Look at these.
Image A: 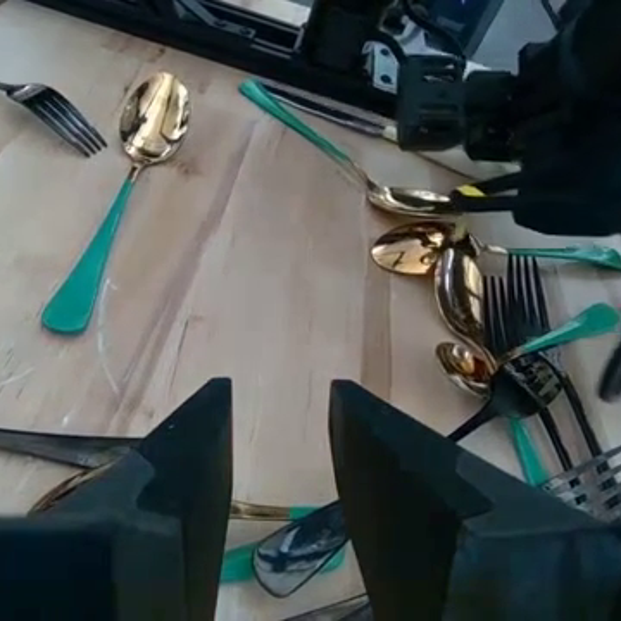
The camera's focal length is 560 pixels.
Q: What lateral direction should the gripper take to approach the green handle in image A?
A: left
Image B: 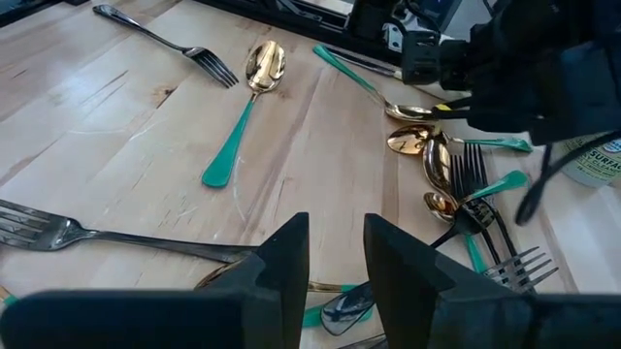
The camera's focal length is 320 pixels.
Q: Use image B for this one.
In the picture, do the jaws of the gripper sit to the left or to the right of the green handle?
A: right
